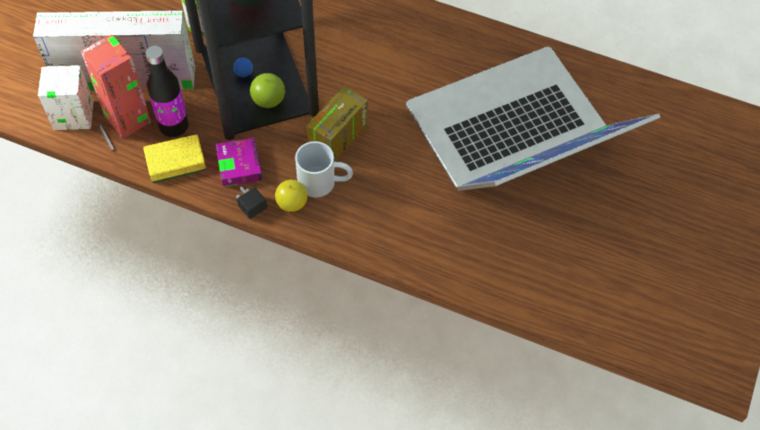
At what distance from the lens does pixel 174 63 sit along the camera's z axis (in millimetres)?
2071

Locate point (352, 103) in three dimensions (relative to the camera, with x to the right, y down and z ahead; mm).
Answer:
(-53, -218, 2034)

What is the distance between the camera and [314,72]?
199.5 centimetres

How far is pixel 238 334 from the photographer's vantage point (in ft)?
8.365

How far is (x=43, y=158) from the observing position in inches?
110.11

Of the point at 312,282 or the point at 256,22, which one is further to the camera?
the point at 312,282

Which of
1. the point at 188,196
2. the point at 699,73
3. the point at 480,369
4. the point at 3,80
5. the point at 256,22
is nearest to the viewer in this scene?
the point at 256,22

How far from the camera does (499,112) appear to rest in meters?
2.116

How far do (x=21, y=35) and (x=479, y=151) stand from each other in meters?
1.000

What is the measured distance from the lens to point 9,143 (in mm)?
2818

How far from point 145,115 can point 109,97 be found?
0.396ft

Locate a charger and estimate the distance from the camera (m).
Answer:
(251,202), 1.978 m

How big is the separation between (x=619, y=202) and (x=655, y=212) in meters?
0.071

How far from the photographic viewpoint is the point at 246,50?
7.199 ft

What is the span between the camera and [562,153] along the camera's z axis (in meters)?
1.856

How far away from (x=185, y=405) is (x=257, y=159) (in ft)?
2.408

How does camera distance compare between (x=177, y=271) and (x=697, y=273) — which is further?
(x=177, y=271)

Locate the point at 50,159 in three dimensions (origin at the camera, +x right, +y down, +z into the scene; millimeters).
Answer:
(-883, -148, 2794)
